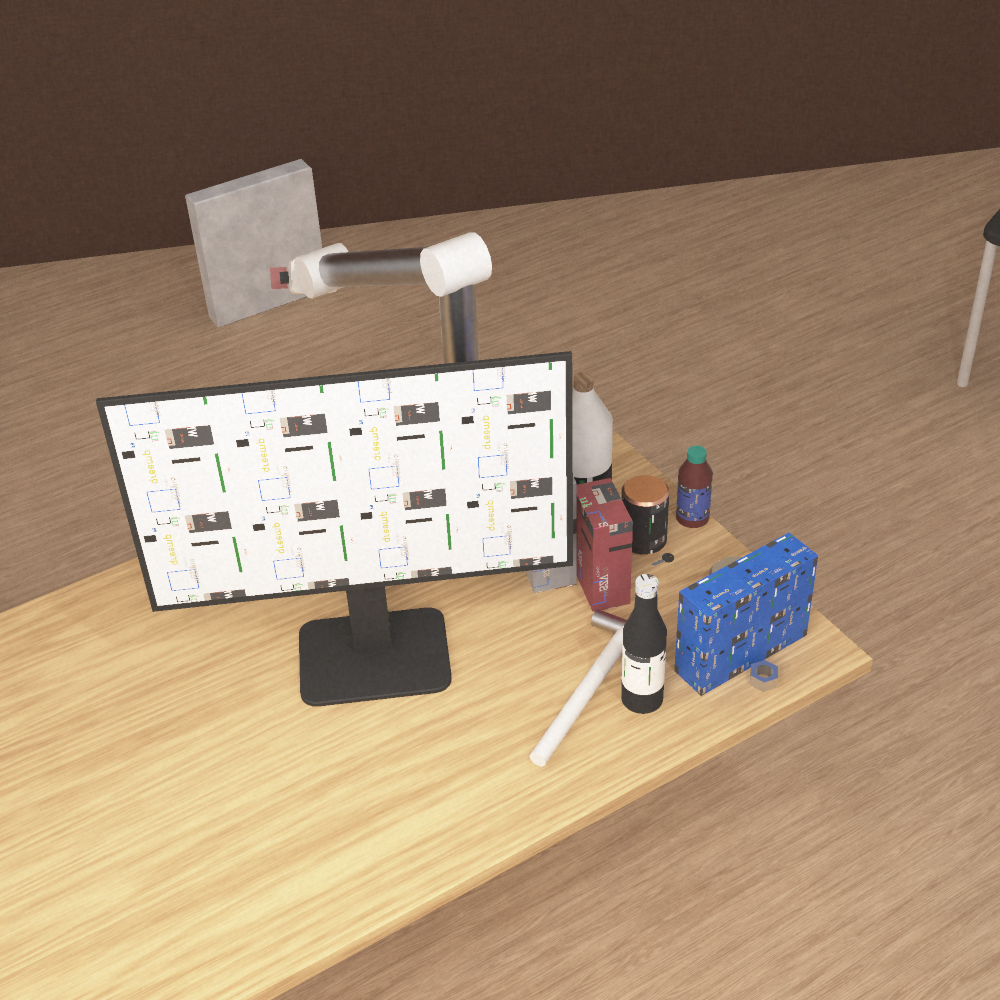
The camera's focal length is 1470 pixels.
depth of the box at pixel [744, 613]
2.04 m.

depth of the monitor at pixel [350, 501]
1.97 m.

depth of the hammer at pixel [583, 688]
2.08 m.

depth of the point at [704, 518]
2.36 m.

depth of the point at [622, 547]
2.16 m.

